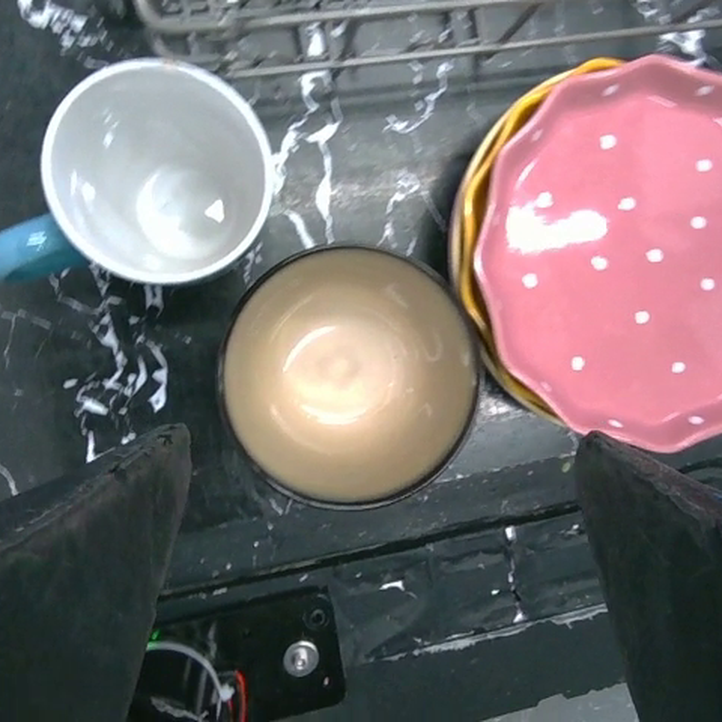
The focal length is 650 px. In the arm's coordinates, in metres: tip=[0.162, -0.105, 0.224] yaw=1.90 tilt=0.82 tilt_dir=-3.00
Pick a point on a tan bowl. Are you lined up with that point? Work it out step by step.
Tan bowl: pixel (346, 364)
Where the gripper would land if lowered straight down: (309, 370)
Gap right in the picture ≈ 0.021 m
Gap up in the picture ≈ 0.003 m
Picture right, in the arm's axes = (cos(yaw), sin(yaw)) = (cos(1.90), sin(1.90)) = (-0.323, 0.946)
Picture up, in the arm's axes = (-sin(yaw), cos(yaw)) = (-0.946, -0.323)
Move = gap right × picture right + gap up × picture up = 0.021 × (-0.323, 0.946) + 0.003 × (-0.946, -0.323) = (-0.010, 0.019) m
Goal = tip + move = (0.162, -0.105) + (-0.010, 0.019) = (0.152, -0.086) m
Distance to move = √((-0.010)² + 0.019²) = 0.021 m
Lined up (within 0.02 m)? 0.021 ≥ 0.02, so no
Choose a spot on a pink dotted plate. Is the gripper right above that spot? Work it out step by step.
Pink dotted plate: pixel (656, 251)
Where the gripper would land if lowered straight down: (309, 370)
Gap right in the picture ≈ 0.179 m
Gap up in the picture ≈ 0.063 m
Picture right, in the arm's axes = (cos(yaw), sin(yaw)) = (cos(1.90), sin(1.90)) = (-0.323, 0.946)
Picture up, in the arm's axes = (-sin(yaw), cos(yaw)) = (-0.946, -0.323)
Move = gap right × picture right + gap up × picture up = 0.179 × (-0.323, 0.946) + 0.063 × (-0.946, -0.323) = (-0.117, 0.149) m
Goal = tip + move = (0.162, -0.105) + (-0.117, 0.149) = (0.045, 0.044) m
Distance to move = √((-0.117)² + 0.149²) = 0.189 m
Lined up (within 0.02 m)? 0.189 ≥ 0.02, so no
